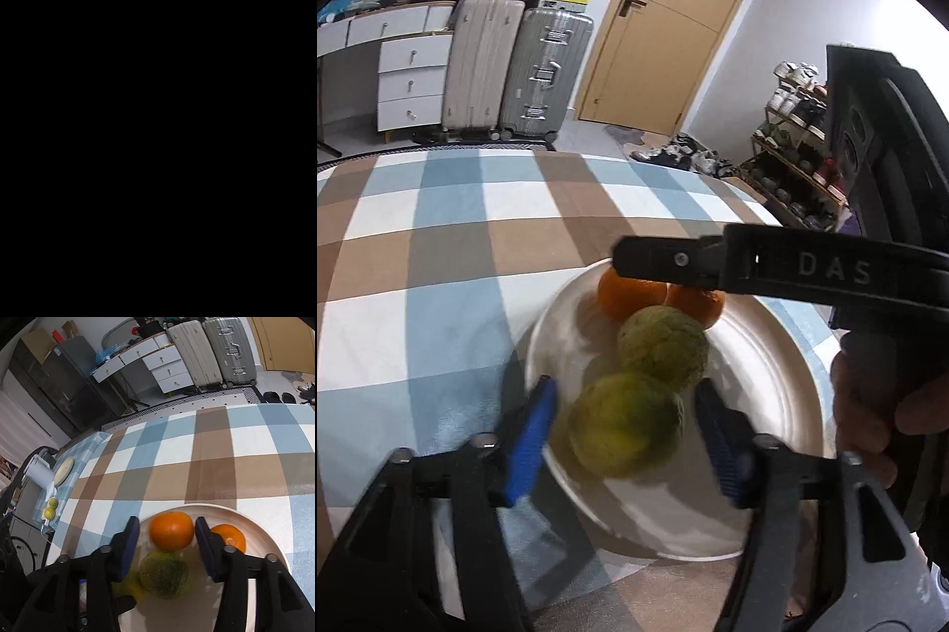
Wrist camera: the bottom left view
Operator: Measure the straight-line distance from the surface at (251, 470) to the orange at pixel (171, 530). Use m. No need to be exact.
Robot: 0.13 meters
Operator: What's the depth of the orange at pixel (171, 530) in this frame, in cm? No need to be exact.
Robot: 11 centimeters
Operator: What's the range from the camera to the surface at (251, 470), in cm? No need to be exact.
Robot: 16 centimeters
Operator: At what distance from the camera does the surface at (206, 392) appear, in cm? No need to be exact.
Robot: 130 centimeters
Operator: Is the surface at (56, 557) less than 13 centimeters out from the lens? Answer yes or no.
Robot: no
